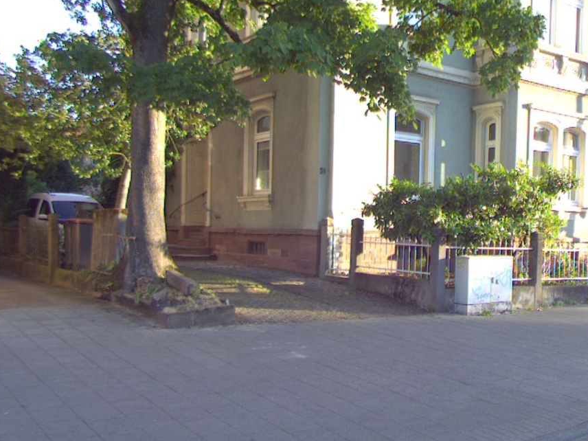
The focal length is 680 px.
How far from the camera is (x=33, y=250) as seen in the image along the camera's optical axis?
16.2 meters

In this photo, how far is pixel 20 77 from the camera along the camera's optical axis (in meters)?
12.7

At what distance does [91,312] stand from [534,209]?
7.83m

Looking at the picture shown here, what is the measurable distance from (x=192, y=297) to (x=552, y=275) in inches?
291

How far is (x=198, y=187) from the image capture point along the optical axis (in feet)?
67.7

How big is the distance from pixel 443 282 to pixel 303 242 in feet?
13.8

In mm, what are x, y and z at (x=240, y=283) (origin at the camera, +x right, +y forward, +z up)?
(-973, 12956, -1137)

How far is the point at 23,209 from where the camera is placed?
21.1 m

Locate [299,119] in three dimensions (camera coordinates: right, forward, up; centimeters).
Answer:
(14, 1521, 214)

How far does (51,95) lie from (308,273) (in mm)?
5816

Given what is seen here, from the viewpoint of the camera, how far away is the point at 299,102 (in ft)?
49.9

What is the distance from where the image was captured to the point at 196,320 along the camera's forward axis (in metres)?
8.98

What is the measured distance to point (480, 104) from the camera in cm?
1650

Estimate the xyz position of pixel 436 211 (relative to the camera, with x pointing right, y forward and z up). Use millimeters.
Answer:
(2366, 11123, 153)

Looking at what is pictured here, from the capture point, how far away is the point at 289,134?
1549 centimetres

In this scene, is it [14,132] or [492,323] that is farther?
[14,132]

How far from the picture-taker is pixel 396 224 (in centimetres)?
1239

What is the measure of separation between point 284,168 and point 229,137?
2920 mm

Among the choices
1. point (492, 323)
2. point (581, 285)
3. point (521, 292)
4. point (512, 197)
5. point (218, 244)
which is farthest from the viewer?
point (218, 244)

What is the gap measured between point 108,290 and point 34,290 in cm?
231

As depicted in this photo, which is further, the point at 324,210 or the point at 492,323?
the point at 324,210

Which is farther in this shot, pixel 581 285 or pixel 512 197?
pixel 581 285

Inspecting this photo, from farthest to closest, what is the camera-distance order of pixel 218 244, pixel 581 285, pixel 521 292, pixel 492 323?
pixel 218 244 > pixel 581 285 > pixel 521 292 > pixel 492 323
